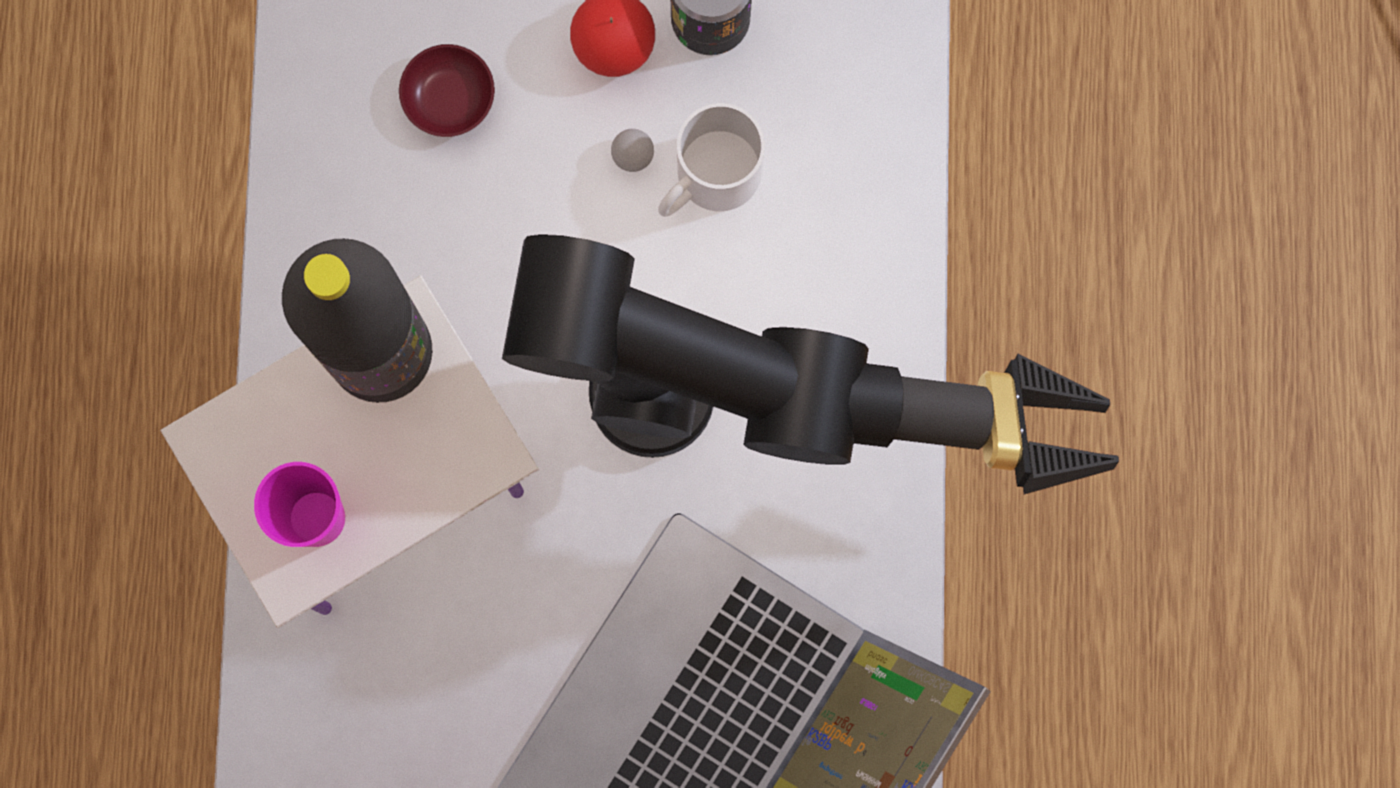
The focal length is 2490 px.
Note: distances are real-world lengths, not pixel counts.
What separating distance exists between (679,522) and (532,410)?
0.554 feet

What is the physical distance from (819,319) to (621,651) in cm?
35.1

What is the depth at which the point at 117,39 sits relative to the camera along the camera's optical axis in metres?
3.258

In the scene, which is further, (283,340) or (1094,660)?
(1094,660)

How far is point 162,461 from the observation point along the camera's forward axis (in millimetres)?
3172

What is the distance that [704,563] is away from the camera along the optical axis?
2.220 metres

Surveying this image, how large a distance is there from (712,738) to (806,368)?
417 mm

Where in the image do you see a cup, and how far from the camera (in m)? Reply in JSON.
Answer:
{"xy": [299, 506], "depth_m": 2.043}

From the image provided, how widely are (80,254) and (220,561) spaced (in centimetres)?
44.1

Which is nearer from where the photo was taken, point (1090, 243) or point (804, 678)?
point (804, 678)

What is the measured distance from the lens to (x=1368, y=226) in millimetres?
3225

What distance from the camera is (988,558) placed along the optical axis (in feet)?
10.356

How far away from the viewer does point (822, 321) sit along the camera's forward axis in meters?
2.266

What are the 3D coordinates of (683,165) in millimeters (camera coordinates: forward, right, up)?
(2197, -15, 202)

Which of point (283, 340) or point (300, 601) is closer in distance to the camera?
point (300, 601)

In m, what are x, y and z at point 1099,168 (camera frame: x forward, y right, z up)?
(3.236, 0.519, 0.293)

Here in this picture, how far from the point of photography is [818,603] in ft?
7.266

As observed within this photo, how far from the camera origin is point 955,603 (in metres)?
3.148

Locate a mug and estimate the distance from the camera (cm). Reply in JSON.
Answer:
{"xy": [716, 160], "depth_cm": 228.5}
